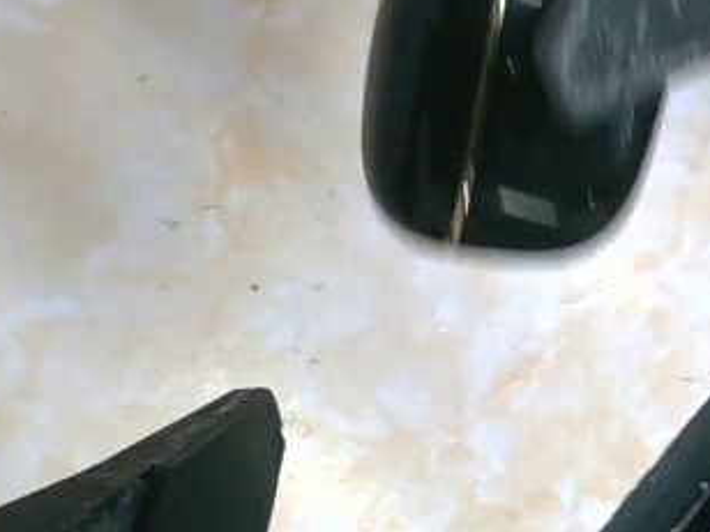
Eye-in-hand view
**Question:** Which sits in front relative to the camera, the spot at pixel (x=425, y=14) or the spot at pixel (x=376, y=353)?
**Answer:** spot at pixel (x=425, y=14)

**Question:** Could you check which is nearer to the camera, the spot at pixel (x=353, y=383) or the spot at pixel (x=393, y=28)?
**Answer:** spot at pixel (x=393, y=28)

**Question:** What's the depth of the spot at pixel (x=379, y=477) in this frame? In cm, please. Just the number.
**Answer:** 32.1

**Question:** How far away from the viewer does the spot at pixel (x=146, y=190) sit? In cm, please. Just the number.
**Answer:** 29.7

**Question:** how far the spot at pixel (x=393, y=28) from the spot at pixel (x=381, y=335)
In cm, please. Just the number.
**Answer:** 18.2

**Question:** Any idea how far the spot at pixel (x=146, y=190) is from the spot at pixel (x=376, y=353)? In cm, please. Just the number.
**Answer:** 8.3

